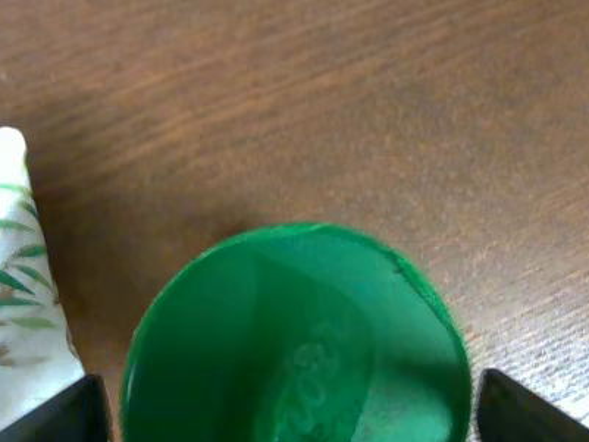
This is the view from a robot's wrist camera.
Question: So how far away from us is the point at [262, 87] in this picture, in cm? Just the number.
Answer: 18.2

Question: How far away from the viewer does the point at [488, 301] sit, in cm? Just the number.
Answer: 18.2

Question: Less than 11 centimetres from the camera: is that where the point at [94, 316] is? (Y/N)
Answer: N

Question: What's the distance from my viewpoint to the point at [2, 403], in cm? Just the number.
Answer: 12.2

